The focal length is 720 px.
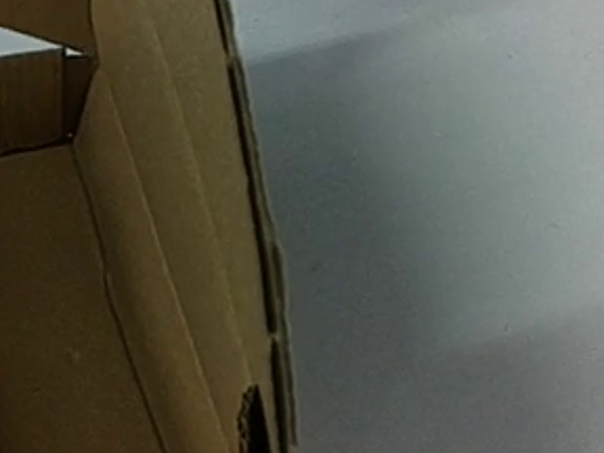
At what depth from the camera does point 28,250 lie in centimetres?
24.1

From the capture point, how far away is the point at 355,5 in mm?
306

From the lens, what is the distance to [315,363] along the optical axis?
24.0 cm

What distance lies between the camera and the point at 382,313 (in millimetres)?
247

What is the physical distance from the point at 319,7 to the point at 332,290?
5.11 inches

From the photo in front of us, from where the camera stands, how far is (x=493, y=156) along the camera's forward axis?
10.74 inches

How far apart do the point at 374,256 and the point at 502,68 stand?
0.103 meters

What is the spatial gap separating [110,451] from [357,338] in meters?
0.091

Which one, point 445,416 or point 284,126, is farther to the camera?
point 284,126

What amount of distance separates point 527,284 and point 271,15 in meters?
0.156

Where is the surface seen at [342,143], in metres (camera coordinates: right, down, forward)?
(0.016, -0.032, 0.276)

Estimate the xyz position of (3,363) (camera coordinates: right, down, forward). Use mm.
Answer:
(-100, 46, 225)

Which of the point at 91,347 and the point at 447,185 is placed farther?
the point at 447,185

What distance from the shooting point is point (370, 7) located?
30.5 centimetres

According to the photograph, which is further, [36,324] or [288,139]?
[288,139]

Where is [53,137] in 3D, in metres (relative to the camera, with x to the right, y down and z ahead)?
(-0.091, -0.033, 0.253)

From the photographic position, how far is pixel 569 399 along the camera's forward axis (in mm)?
233

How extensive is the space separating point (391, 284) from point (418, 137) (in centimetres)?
6.2

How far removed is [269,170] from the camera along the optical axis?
10.72 inches

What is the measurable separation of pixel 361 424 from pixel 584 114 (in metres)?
0.156

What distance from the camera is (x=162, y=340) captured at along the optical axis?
0.715 feet
